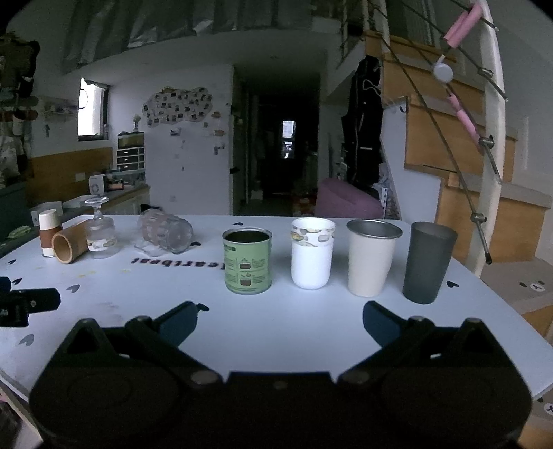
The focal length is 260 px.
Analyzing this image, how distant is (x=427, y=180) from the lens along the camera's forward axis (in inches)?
25.10

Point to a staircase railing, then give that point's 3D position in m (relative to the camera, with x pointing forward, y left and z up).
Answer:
[484,137], at (0.386, -0.425, 0.214)

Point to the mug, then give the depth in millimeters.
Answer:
(166,232), 465 millimeters

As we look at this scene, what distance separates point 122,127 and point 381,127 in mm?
3116

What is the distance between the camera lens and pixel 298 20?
4.805 ft

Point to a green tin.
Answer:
[247,260]

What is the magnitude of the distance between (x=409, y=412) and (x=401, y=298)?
36.5cm

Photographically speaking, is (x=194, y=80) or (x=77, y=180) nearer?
(x=77, y=180)

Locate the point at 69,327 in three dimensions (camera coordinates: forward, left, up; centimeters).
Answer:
(24.6, 29.2, -12.0)

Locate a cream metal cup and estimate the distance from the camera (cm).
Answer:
(372, 262), 33.9 cm

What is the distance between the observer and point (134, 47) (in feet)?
4.84

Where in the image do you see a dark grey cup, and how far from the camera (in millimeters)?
(427, 264), 321 millimeters

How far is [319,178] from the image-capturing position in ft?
9.95

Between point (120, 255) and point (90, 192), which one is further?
point (90, 192)

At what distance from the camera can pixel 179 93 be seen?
2.51 m

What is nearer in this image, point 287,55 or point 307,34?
point 307,34

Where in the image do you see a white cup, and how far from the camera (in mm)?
(311, 257), 359 mm

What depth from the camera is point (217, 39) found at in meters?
1.67

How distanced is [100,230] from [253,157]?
396.0 cm

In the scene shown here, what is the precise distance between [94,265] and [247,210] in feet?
10.51

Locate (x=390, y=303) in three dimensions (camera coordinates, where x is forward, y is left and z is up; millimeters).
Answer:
(350, -160, -94)

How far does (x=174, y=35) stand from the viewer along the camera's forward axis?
146.6 cm

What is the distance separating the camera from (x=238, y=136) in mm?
3018
